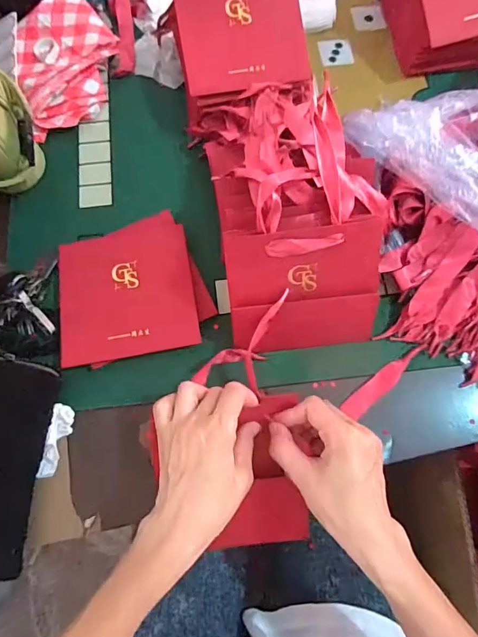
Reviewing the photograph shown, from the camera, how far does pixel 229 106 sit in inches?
18.04

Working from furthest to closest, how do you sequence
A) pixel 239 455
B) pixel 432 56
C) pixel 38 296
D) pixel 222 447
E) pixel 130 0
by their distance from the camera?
pixel 130 0, pixel 432 56, pixel 38 296, pixel 239 455, pixel 222 447

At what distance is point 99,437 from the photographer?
0.42 m

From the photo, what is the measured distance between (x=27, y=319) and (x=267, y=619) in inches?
16.40

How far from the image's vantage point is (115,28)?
54.1 cm

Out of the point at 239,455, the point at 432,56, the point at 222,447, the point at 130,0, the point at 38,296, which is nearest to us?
the point at 222,447

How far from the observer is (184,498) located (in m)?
0.32

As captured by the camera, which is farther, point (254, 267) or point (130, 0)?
point (130, 0)

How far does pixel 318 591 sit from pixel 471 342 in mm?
321

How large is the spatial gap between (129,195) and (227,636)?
1.653 ft

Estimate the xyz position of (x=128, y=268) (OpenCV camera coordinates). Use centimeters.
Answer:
(-12.0, -5.5, 44.4)

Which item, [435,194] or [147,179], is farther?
[147,179]

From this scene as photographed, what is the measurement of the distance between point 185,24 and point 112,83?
0.424 ft

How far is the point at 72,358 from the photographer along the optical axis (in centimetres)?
41.2

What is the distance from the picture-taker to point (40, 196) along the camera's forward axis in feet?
1.60

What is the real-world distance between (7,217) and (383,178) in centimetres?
42.9

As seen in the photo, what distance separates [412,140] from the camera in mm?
386

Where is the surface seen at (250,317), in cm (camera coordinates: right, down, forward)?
(1.1, -0.1, 39.8)

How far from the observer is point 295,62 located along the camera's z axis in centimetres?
45.7

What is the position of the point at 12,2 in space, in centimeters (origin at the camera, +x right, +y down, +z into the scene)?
(-29.4, -40.9, 51.1)

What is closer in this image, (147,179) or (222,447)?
(222,447)

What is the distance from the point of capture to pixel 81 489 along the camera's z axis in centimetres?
41.2

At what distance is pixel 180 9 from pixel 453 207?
0.37 meters
